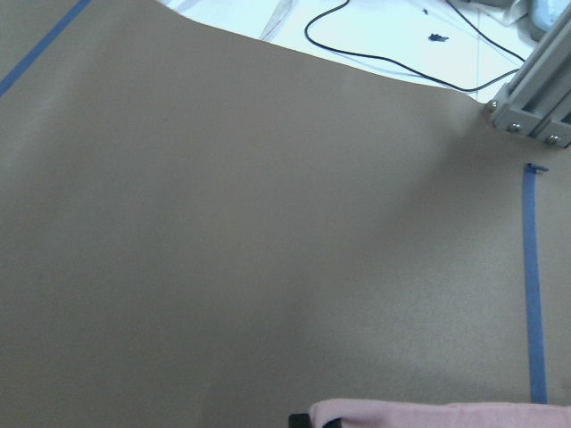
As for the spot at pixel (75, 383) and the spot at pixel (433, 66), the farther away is the spot at pixel (433, 66).
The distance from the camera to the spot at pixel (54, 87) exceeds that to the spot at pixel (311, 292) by 5.9 centimeters.
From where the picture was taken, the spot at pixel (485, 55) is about 58.2 centimeters away.
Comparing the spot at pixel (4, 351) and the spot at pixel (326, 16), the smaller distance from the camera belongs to the spot at pixel (4, 351).
